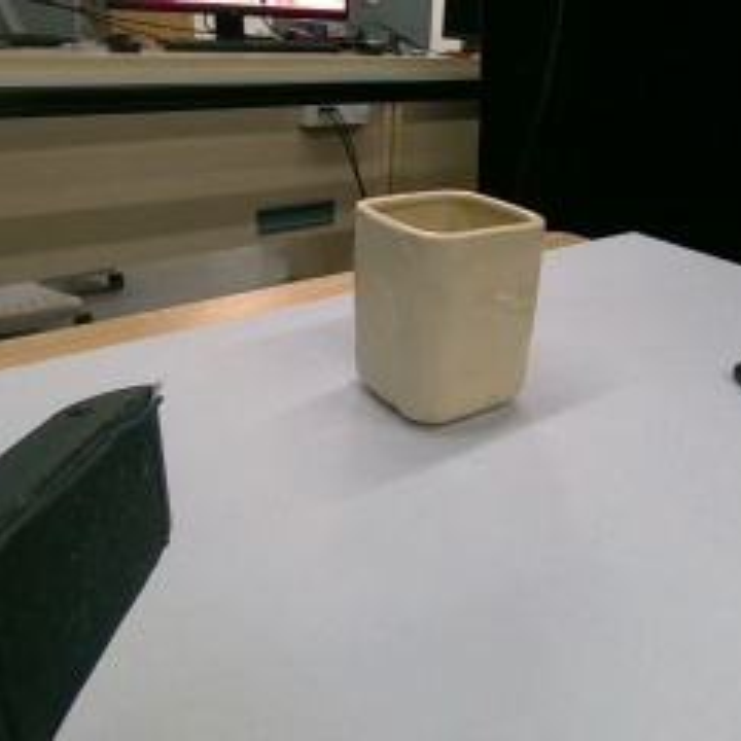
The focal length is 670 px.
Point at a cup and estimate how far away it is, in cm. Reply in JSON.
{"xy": [446, 242], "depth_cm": 30.9}
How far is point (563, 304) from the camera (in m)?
0.535
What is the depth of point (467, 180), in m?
1.852
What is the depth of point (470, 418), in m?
0.373
